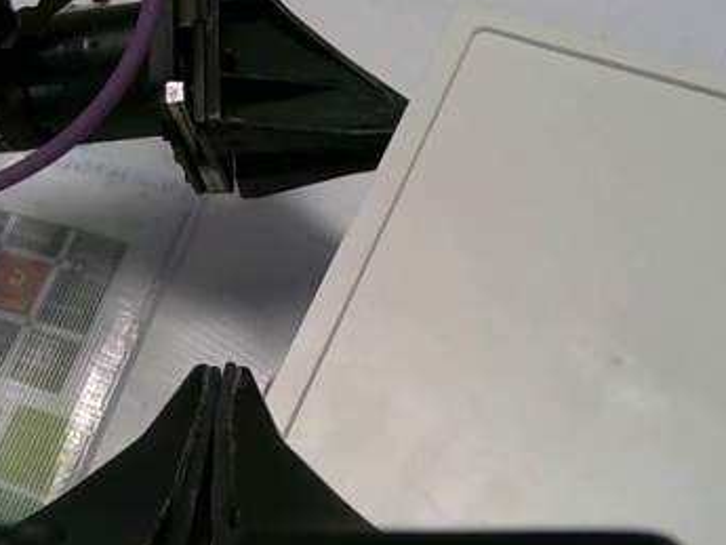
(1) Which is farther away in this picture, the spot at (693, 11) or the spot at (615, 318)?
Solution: spot at (693, 11)
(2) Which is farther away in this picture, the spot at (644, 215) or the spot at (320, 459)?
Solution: spot at (644, 215)
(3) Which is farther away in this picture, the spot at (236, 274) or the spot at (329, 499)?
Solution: spot at (236, 274)
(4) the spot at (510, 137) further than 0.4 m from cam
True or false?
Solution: False
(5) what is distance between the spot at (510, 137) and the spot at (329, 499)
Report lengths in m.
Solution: 0.212
